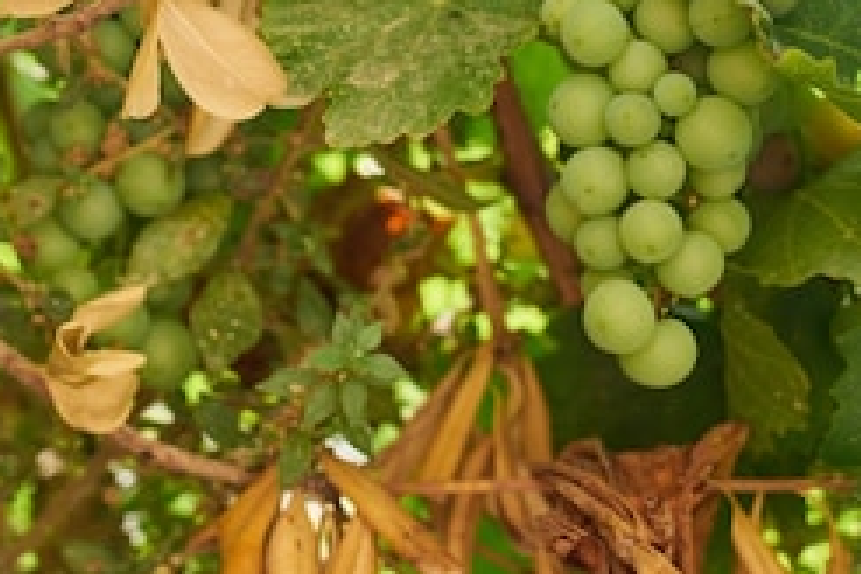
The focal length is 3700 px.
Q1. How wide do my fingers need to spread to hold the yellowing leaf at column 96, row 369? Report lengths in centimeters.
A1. 2 cm

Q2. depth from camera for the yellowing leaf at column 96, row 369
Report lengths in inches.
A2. 32 in

